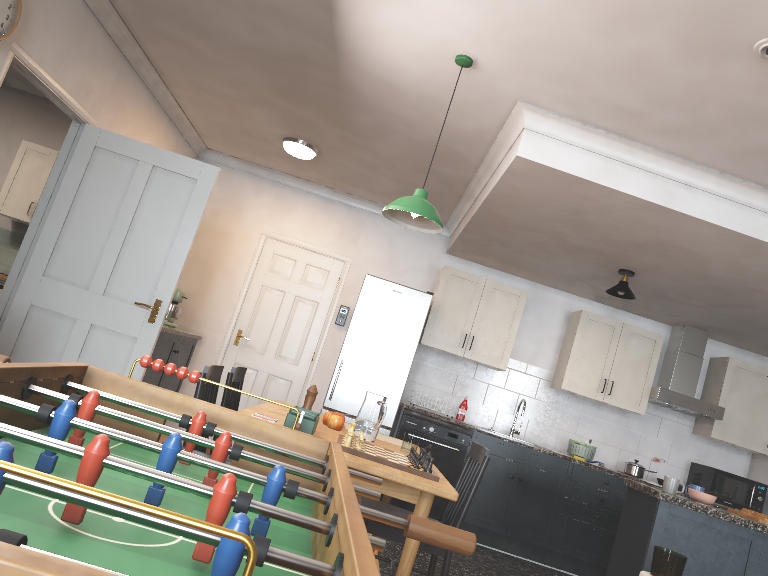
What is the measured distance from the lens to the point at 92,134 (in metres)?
3.970

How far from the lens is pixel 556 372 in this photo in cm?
587.3

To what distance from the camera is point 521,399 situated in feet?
19.338

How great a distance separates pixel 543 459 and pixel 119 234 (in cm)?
370.7

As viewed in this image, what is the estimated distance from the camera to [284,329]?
19.407 feet

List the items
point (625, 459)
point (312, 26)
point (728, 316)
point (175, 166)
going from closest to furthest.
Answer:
point (312, 26)
point (175, 166)
point (728, 316)
point (625, 459)

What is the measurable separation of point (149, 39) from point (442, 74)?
6.532ft

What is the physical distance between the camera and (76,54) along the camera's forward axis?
363.4 cm

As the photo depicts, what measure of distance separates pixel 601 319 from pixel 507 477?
1.662 m

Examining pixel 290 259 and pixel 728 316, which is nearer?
pixel 728 316

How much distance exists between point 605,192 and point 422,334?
256.4cm

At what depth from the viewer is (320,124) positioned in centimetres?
450.8

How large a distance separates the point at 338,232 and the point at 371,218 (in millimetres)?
345

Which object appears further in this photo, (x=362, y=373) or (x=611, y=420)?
(x=611, y=420)

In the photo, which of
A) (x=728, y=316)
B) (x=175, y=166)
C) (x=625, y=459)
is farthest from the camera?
(x=625, y=459)

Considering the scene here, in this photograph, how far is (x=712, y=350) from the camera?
6034 mm

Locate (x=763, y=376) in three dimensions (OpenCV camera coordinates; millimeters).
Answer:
(3427, 799, 5701)

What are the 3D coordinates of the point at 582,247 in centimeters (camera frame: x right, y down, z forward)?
(142.5, -29.1, 453.4)

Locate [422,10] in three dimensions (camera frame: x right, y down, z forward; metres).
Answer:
(0.170, -1.225, 2.787)

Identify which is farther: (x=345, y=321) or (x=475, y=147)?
(x=345, y=321)

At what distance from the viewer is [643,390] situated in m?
5.630

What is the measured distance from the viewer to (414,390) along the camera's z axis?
5.865 meters

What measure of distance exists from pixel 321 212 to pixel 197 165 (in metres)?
2.144
